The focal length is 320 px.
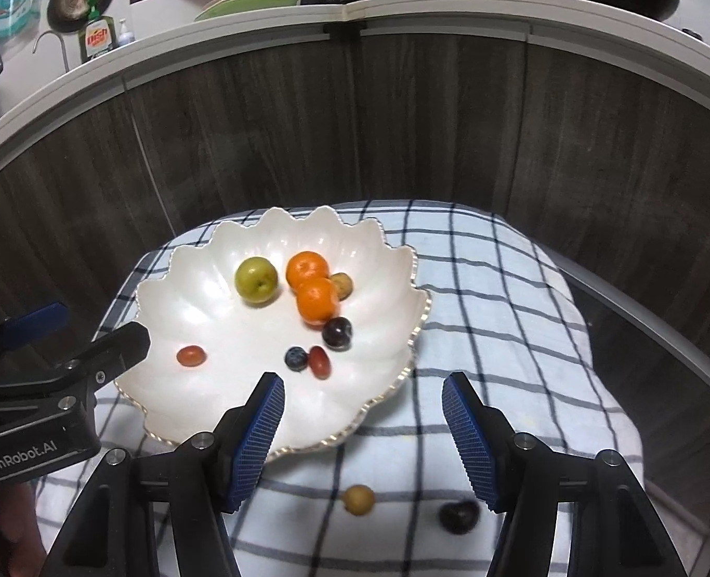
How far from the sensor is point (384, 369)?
0.24m

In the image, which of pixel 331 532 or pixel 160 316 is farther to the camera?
pixel 160 316

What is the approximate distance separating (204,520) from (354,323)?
10.35 inches

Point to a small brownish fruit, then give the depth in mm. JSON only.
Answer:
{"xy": [343, 284], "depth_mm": 319}

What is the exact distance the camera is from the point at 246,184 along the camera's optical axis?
576 mm

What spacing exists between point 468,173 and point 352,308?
0.34m

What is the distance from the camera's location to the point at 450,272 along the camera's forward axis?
35.6cm

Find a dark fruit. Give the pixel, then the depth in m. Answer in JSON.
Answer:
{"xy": [459, 516], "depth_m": 0.158}

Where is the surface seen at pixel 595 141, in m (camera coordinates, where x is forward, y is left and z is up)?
(0.295, -0.311, 0.192)

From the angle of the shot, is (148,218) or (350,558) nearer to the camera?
(350,558)

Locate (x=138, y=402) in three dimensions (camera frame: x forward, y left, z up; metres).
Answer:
(0.192, 0.166, -0.086)

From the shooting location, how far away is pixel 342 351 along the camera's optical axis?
0.29 meters

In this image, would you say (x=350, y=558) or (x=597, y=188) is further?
(x=597, y=188)

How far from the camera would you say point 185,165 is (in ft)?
1.55

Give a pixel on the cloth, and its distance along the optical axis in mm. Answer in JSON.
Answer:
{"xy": [504, 297], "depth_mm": 314}

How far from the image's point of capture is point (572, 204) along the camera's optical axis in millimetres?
374

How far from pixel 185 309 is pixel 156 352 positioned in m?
0.07

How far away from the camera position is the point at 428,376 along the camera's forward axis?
10.37 inches

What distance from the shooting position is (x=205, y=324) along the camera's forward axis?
0.32 metres

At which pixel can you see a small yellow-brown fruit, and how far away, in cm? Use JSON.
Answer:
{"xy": [359, 500], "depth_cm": 17.8}

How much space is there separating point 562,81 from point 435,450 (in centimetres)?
44.9
